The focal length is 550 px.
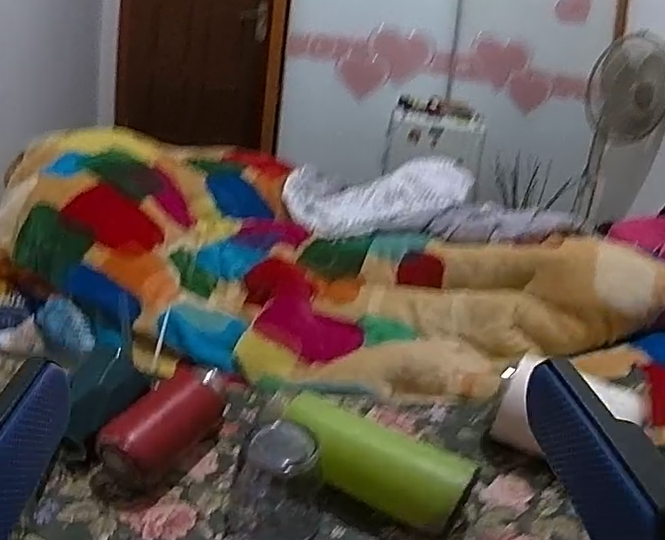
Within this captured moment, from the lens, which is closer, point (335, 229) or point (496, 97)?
point (335, 229)

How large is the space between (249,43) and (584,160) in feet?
5.889

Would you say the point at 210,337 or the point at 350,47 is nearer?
the point at 210,337

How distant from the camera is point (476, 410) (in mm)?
537

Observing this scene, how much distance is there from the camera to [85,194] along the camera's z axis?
85.6cm

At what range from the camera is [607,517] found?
80 mm

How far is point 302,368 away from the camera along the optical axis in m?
0.707

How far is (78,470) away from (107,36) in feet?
9.306

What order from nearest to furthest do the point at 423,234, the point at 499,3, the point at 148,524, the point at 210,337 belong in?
1. the point at 148,524
2. the point at 210,337
3. the point at 423,234
4. the point at 499,3

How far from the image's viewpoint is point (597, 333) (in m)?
0.815

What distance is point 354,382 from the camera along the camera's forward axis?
2.266 feet

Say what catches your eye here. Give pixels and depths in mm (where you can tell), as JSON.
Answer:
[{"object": "white bottle", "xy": [518, 414]}, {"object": "red bottle", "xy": [164, 426], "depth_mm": 412}, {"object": "green bottle", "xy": [387, 462], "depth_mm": 398}, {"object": "clear cup", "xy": [276, 484]}, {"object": "patchwork quilt", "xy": [298, 293], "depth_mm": 824}]

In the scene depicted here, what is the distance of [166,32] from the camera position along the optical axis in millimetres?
2647

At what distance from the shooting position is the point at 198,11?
2.599 meters

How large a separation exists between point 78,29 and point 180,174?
1815 mm

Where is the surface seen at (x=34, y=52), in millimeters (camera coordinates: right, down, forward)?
(-1245, -884, 1906)

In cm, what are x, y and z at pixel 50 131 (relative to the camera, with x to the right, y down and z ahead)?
(-129.7, -61.7, 221.6)

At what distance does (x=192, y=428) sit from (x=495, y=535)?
0.266m
